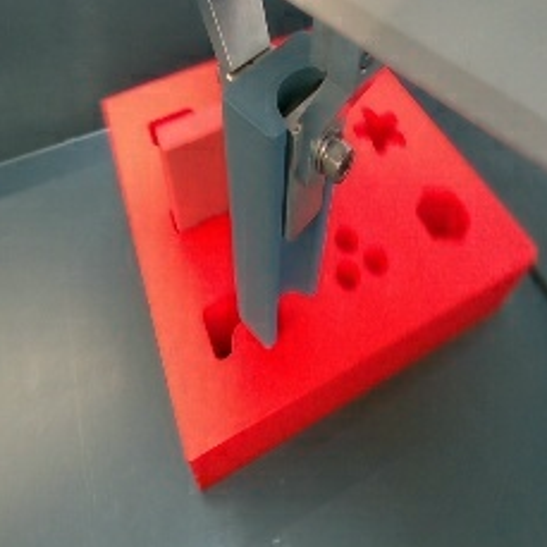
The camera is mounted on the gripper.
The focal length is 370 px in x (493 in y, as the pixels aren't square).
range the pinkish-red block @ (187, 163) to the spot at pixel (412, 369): 0.176 meters
